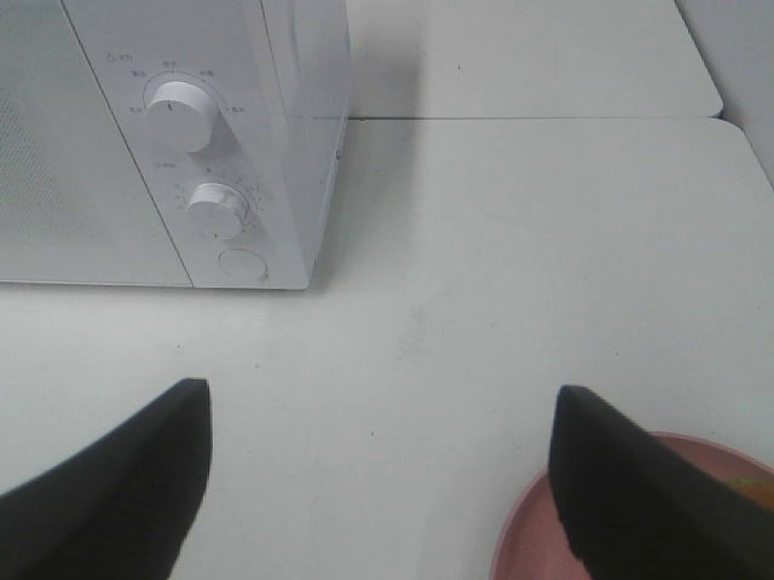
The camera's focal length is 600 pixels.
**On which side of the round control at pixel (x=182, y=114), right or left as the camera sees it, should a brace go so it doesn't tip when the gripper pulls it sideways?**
Right

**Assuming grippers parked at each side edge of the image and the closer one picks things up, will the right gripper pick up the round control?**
No

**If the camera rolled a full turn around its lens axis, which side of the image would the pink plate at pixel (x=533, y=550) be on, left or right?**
Right

